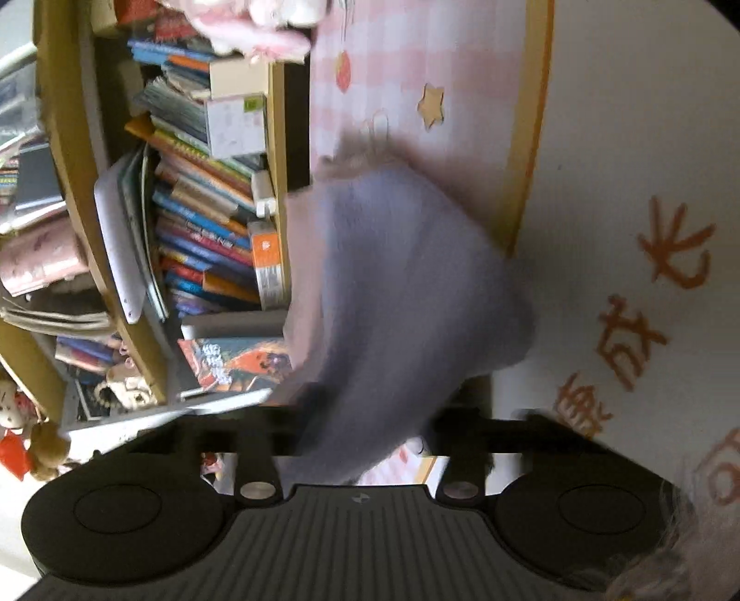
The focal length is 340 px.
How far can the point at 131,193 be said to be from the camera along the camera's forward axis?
0.359 m

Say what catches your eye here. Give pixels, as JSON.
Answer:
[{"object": "garment", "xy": [398, 287]}]

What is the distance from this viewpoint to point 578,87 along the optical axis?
0.268ft

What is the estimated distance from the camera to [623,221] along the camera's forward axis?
0.085 metres

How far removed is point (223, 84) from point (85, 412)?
0.642 m

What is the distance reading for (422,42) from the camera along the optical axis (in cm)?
14.7

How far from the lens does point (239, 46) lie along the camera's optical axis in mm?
264

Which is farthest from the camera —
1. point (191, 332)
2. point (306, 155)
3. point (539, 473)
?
point (191, 332)

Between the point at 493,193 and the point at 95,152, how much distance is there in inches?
20.74

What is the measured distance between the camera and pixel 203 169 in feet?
1.429

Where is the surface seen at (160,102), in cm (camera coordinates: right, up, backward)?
(-26.4, 27.4, -34.6)

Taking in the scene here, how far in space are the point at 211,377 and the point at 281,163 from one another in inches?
15.43

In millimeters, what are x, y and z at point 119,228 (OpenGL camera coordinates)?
(-302, 101, -353)

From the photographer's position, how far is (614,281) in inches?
3.68

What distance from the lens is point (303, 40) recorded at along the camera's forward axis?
0.869 feet

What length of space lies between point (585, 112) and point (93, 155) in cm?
56.0

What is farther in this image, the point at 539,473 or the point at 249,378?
the point at 249,378

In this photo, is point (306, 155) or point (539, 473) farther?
point (306, 155)
